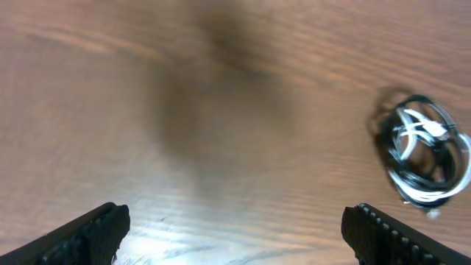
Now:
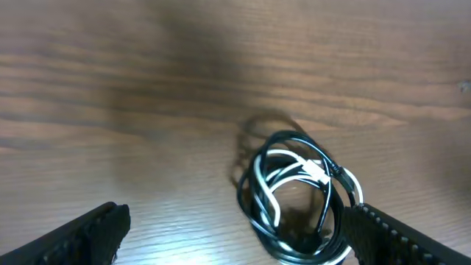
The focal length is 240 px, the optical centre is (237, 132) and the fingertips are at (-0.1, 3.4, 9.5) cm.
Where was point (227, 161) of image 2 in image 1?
[366, 113]
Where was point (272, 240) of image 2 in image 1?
[402, 168]
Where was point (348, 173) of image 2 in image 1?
[461, 136]
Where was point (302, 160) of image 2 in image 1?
[425, 121]
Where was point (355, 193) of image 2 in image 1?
[464, 151]
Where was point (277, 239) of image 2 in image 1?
[405, 168]
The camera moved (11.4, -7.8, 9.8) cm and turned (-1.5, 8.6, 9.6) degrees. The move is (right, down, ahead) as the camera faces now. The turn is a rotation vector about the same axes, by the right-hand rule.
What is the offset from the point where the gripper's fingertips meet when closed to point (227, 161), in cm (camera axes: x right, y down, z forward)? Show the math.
Match in image 1: (366, 113)
Lens distortion: small
Corrected for the turn = (366, 113) rotated by (1.5, -8.6, -9.6) degrees = (318, 91)
Shift in x = 318 − 227 = 91 px
Pixels from centre = 318 − 237 = 81 px
Depth = (focal length × move right − pixels from centre × move ahead) / shift = (240 × 11.4 − 81 × 9.8) / 91 = (2736 − 793.8) / 91 = 1942.2 / 91 = 21.3 cm
Right of the camera = (x − centre x) × depth / focal length = (227 − 237) × 21.3 / 240 = -0.9 cm
Down from the camera = (y − centre y) × depth / focal length = (161 − 132) × 21.3 / 240 = 2.6 cm
From the fingertips = (right, down, depth) − fingertips = (-0.9, 2.6, 21.3) − (-0.1, 3.4, 9.5) = (-0.8, -0.8, 11.8) cm
If I closed now, would that point be between the fingertips? no
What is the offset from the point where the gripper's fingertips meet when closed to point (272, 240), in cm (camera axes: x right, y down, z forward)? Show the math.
Match in image 1: (402, 168)
Lens distortion: small
Corrected for the turn = (402, 168) rotated by (1.5, -8.6, -9.6) degrees = (356, 136)
Shift in y = 136 − 240 = -104 px
Pixels from centre = 136 − 132 = 4 px
Depth = (focal length × move down − pixels from centre × move ahead) / shift = (240 × (-7.8) − 4 × 9.8) / (-104) = (-1872 − 39.2) / (-104) = -1911.2 / (-104) = 18.4 cm
Right of the camera = (x − centre x) × depth / focal length = (272 − 237) × 18.4 / 240 = 2.7 cm
Down from the camera = (y − centre y) × depth / focal length = (240 − 132) × 18.4 / 240 = 8.3 cm
From the fingertips = (right, down, depth) − fingertips = (2.7, 8.3, 18.4) − (-0.1, 3.4, 9.5) = (2.8, 4.9, 8.9) cm
If I closed now, would that point be between the fingertips? no
